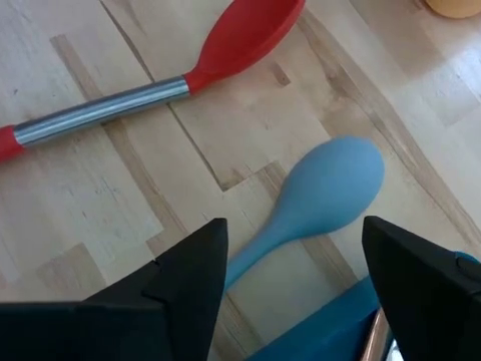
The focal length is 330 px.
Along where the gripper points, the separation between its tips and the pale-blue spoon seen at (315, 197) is 10 cm.
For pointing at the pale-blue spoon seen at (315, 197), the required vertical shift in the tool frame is down.
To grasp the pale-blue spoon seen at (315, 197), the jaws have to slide right.
